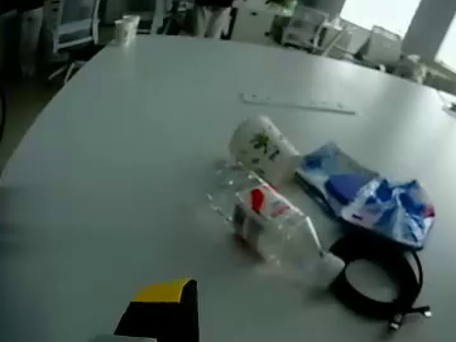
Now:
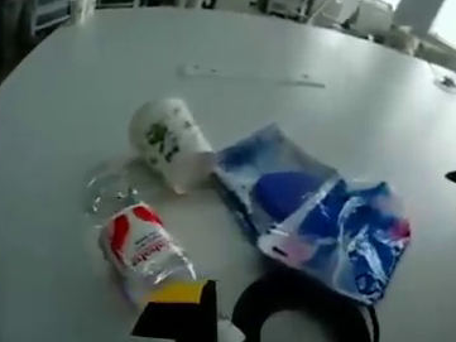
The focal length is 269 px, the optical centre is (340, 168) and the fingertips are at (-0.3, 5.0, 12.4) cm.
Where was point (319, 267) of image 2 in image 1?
[384, 225]
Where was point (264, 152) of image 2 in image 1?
[327, 161]
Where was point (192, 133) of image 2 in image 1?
[285, 142]
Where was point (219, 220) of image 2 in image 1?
[305, 203]
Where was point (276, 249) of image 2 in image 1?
[354, 215]
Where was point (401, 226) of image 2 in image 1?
[427, 209]
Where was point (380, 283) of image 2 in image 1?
[421, 242]
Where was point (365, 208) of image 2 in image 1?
[404, 196]
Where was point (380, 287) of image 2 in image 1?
[421, 244]
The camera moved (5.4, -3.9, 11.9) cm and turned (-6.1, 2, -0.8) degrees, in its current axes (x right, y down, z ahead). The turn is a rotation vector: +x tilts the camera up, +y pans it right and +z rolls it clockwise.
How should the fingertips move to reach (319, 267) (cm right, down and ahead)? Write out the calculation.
Same point in image 1: (384, 225)
Lens distortion: small
Corrected for the turn = (384, 225) rotated by (6.1, -2, 0.8) degrees = (373, 196)
Disparity in y = 196 - 267 = -71 px
Pixels from centre = 196 - 168 = 28 px
Depth = (focal length * move down - pixels from centre * move ahead) / disparity = (269 * (-3.9) - 28 * 11.9) / (-71) = (-1049.1 - 333.2) / (-71) = -1382.3 / (-71) = 19.5 cm
Right of the camera: about -1.6 cm
Down from the camera: about 7.5 cm
Offset = (right, down, depth) - fingertips = (-1.6, 7.5, 19.5) - (-0.3, 5.0, 12.4) = (-1.3, 2.5, 7.1) cm
Would the fingertips close on that exact spot? no
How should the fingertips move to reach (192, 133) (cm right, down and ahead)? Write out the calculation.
Same point in image 1: (285, 142)
Lens distortion: too large to triangulate
Depth by eye: about 21.8 cm
Right of the camera: about -13.6 cm
Down from the camera: about -3.2 cm
Offset = (right, down, depth) - fingertips = (-13.6, -3.2, 21.8) - (-0.3, 5.0, 12.4) = (-13.3, -8.2, 9.4) cm
Would the fingertips close on that exact spot? no
